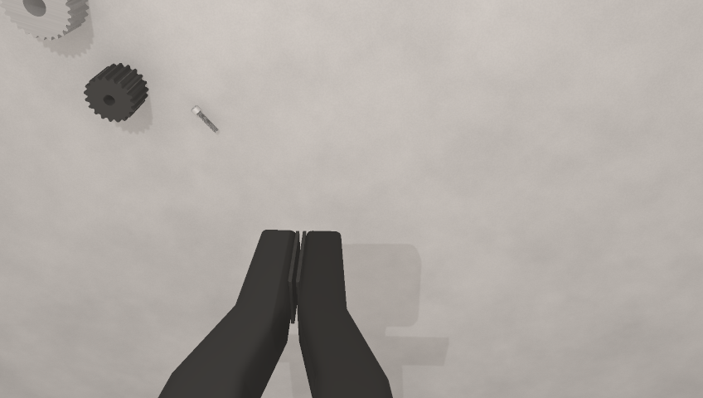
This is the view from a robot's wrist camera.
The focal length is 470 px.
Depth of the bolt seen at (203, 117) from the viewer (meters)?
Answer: Close to 0.254m.
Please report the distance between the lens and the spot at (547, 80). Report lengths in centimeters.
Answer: 24.1cm, roughly.
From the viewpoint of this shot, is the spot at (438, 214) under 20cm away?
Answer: no
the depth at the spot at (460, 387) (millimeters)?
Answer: The spot at (460, 387) sits about 403mm away.
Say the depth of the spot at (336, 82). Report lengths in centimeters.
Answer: Somewhere near 24.4cm.
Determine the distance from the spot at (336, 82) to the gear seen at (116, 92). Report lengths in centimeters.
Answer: That's roughly 10.9cm.
